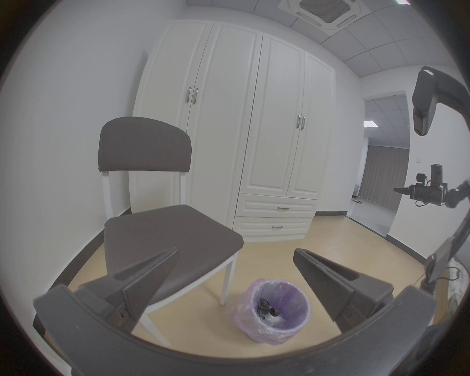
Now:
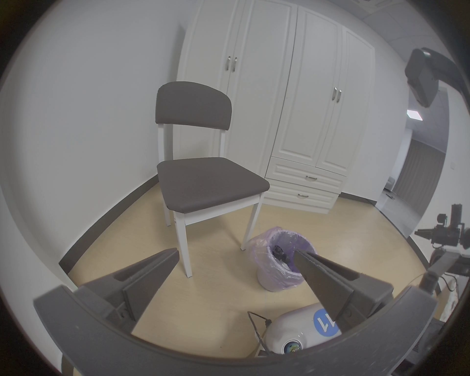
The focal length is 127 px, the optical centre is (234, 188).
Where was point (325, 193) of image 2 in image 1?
[299, 220]
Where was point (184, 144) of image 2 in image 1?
[140, 185]
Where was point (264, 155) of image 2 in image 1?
[232, 192]
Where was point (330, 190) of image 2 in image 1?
[304, 216]
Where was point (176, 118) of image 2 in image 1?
[124, 162]
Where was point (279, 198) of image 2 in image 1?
[253, 234]
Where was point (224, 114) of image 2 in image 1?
[182, 154]
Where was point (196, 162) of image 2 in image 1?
[152, 217]
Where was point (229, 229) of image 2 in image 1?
[204, 282]
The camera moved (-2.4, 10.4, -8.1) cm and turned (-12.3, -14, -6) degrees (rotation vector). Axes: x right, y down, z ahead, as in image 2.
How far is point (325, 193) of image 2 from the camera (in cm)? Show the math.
Match in image 1: (299, 220)
Lens distortion: too large to triangulate
Estimated depth: about 104.2 cm
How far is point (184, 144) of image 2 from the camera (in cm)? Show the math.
Match in image 1: (140, 185)
Lens distortion: too large to triangulate
Estimated depth: about 94.3 cm
